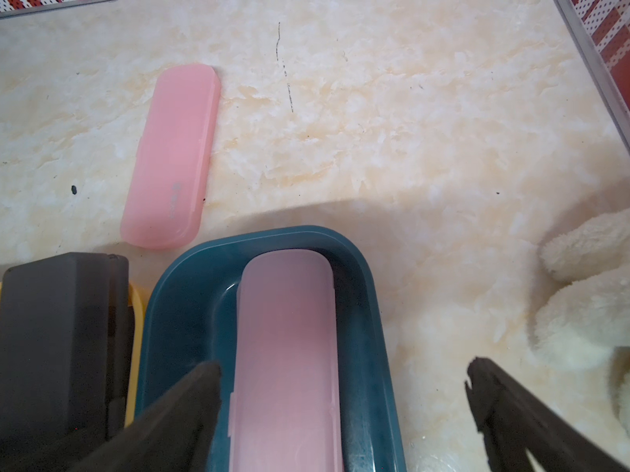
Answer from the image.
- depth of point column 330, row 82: 13 in
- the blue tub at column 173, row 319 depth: 9 in
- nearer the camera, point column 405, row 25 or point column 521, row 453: point column 521, row 453
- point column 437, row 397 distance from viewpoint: 8 in
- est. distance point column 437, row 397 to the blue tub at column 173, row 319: 9 in
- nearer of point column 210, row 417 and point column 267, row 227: point column 210, row 417
